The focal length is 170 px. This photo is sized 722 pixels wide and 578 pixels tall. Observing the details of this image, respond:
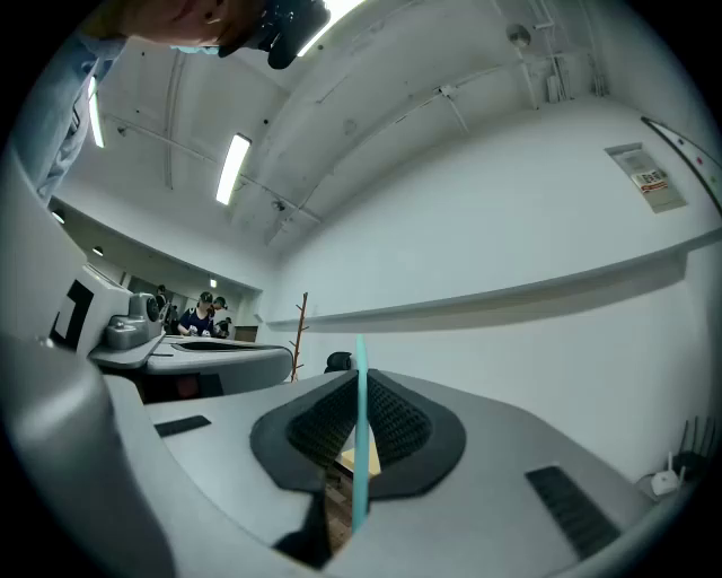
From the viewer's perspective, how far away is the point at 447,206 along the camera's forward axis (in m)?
1.100

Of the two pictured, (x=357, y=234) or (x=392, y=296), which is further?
(x=357, y=234)

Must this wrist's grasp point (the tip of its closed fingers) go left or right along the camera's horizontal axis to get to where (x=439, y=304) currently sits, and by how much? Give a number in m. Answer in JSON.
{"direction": "right", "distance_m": 0.493}

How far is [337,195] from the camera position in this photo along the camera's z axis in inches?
87.63

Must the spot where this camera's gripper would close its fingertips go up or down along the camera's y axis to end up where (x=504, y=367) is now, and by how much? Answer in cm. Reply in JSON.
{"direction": "down", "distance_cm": 37.3}

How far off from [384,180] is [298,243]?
2106 mm

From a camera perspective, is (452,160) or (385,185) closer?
(452,160)

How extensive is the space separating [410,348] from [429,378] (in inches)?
9.57

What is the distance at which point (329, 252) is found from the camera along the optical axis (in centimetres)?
208.5

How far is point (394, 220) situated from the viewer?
1449 mm

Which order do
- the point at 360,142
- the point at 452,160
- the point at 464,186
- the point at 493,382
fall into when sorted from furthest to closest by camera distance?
the point at 360,142
the point at 452,160
the point at 464,186
the point at 493,382

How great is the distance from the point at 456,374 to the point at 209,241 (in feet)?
14.134

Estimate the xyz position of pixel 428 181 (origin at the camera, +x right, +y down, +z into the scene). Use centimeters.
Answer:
(58.5, -93.8, 131.7)

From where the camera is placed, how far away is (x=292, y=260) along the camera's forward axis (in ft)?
10.041

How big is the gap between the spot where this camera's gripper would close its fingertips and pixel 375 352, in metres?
1.302

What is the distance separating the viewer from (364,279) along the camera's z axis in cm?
145.3

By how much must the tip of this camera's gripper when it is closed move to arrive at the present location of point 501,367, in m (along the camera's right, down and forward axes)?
(0.744, 0.376, 0.596)

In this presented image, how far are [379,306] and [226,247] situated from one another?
352.4cm

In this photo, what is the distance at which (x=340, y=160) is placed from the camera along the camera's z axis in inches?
68.35

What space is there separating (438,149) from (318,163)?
1.480 m

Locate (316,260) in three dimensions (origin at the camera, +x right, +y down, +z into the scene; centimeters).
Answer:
(-63.7, -36.6, 229.9)

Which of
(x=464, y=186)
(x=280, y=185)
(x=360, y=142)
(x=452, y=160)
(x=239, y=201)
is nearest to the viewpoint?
(x=464, y=186)

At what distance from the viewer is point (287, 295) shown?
8.779 feet

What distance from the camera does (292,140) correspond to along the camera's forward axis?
63.77 inches

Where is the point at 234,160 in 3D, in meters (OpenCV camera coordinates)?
(-1.491, -1.463, 1.423)

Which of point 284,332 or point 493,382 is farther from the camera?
point 284,332

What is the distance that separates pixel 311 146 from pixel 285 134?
0.355 metres
